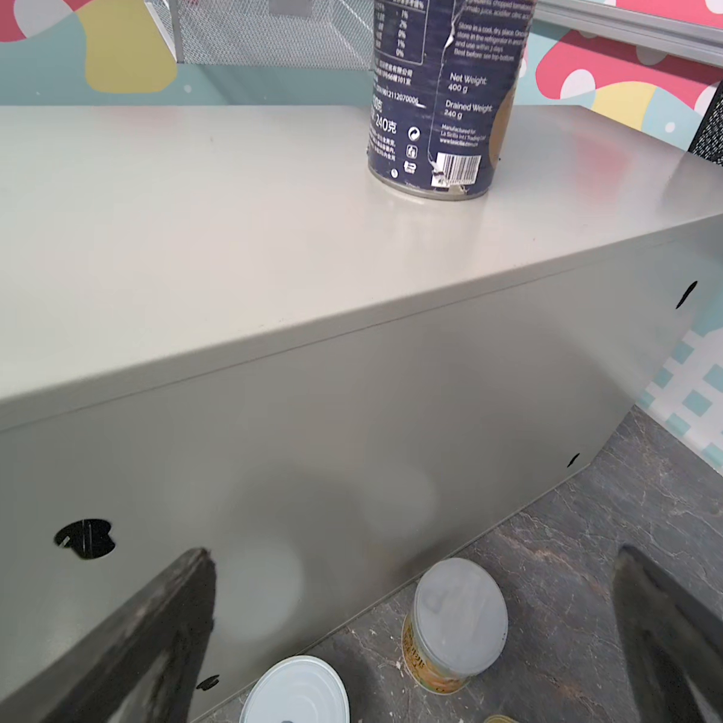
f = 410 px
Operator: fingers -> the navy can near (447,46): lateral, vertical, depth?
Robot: right: 0.018 meters / up: 0.116 meters / forward: 0.143 meters
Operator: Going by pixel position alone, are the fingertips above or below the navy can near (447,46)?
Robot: below
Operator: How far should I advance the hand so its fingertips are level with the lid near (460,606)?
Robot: 0.141 meters
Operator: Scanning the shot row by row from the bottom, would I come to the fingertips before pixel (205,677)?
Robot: no
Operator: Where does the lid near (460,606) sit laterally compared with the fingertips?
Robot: right: 0.041 meters
